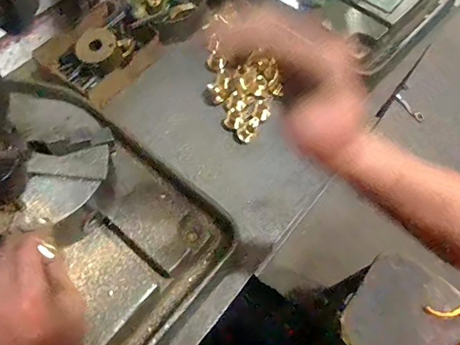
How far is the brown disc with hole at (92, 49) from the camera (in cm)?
66.1
